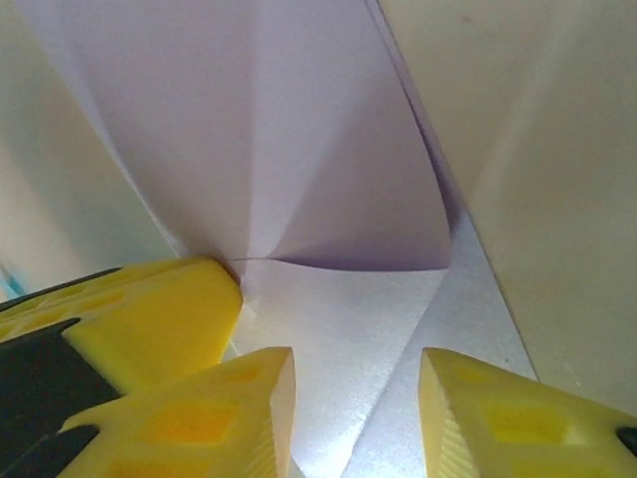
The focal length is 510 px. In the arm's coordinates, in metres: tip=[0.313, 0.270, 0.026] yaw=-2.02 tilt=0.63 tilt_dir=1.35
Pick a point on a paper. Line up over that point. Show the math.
Paper: pixel (195, 7)
Going straight down, the gripper lands at: (396, 326)
Gap right in the picture ≈ -0.045 m
Gap up in the picture ≈ 0.056 m
Picture right, in the arm's axes = (cos(yaw), sin(yaw)) = (cos(-2.02), sin(-2.02)) = (-0.434, -0.901)
Picture up, in the arm's axes = (-sin(yaw), cos(yaw)) = (0.901, -0.434)
Move = gap right × picture right + gap up × picture up = -0.045 × (-0.434, -0.901) + 0.056 × (0.901, -0.434) = (0.070, 0.016) m
New position = tip + move = (0.313, 0.270) + (0.070, 0.016) = (0.383, 0.286) m
Length of the move = √(0.070² + 0.016²) = 0.072 m
Lined up already (within 0.02 m)? 0.072 ≥ 0.02, so no
